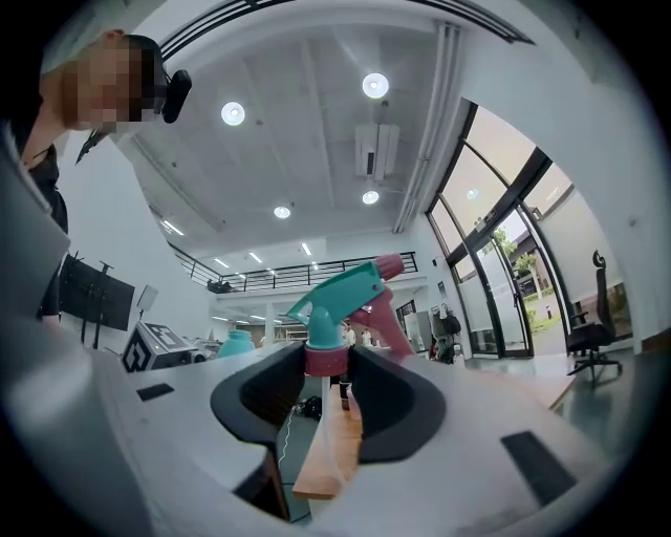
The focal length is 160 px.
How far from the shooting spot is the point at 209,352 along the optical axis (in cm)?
168.9

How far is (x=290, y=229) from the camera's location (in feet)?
16.246

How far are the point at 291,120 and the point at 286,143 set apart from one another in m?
0.541

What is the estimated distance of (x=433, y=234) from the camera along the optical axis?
4.111 meters

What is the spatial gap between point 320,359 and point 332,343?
1.3 centimetres

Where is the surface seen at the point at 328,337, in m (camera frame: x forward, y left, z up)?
(0.100, 0.002, -0.047)

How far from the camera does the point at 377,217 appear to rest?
5194mm

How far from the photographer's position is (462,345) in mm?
2801

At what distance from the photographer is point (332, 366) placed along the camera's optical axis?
3.69 inches

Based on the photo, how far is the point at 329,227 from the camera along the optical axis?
198.94 inches

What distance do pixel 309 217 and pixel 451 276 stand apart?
4.483m

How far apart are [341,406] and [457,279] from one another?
13.831 feet

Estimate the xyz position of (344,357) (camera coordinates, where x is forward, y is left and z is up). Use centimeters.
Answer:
(9.6, -0.8, -6.0)

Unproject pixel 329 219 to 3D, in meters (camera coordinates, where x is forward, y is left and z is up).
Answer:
(5.060, 0.070, 1.500)

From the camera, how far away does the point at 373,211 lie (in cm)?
518.4

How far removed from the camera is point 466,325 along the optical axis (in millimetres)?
2945
